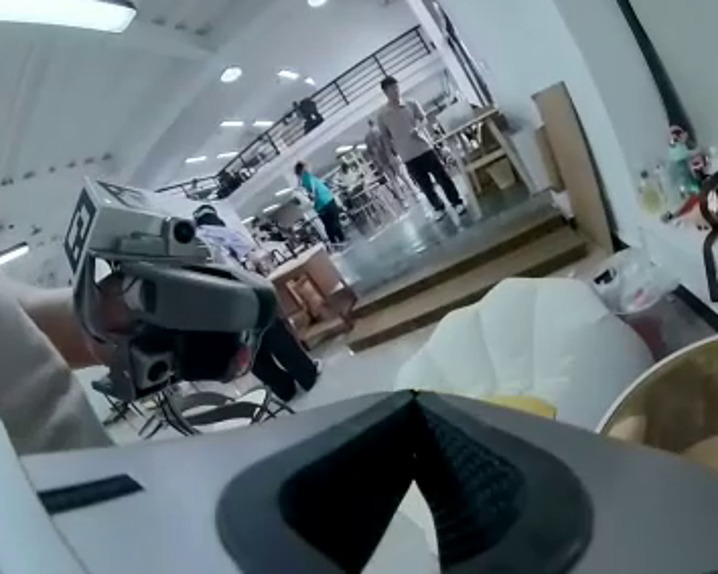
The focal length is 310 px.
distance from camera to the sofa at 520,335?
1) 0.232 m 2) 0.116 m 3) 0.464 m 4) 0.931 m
4
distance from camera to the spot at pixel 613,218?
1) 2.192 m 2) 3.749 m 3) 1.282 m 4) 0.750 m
3
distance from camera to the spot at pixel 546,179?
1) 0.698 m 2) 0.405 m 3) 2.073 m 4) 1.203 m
3
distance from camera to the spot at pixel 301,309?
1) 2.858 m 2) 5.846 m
1
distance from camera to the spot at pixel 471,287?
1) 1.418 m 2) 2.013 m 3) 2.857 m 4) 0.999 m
2
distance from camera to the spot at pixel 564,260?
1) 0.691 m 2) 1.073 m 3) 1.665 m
3
